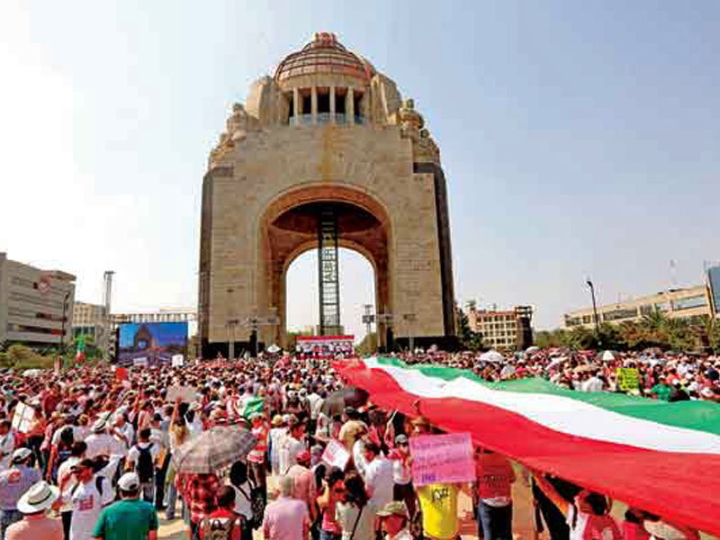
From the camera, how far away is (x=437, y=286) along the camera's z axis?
33.2 meters

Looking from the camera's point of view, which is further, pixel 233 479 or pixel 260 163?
pixel 260 163

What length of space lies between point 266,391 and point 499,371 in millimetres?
8981

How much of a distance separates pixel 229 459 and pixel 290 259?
132 feet

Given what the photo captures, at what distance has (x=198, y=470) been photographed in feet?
13.7

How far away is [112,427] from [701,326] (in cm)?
3992

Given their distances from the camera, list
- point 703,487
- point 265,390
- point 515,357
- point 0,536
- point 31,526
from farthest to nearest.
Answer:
point 515,357
point 265,390
point 0,536
point 31,526
point 703,487

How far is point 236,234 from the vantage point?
109ft

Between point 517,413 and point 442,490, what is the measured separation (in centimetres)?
109

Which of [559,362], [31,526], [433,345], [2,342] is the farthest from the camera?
[2,342]

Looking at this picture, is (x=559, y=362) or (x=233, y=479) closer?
(x=233, y=479)

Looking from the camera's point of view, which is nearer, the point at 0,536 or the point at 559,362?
the point at 0,536

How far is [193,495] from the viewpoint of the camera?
417 cm

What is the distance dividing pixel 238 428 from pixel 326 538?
5.24 feet

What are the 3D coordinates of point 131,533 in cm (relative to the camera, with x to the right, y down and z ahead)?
(-194, 223, 370)

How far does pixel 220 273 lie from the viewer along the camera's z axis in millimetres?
32451

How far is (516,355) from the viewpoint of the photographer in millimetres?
23279

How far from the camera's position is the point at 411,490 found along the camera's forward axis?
5.04m

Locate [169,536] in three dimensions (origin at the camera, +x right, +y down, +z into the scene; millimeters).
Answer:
(-2645, 3700, 6058)

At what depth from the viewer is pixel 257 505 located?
5201 mm

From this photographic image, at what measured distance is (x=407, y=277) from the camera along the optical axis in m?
33.2

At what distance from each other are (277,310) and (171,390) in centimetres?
3088

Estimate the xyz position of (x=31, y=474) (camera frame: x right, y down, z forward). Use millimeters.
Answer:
(-3908, 2435, 5151)
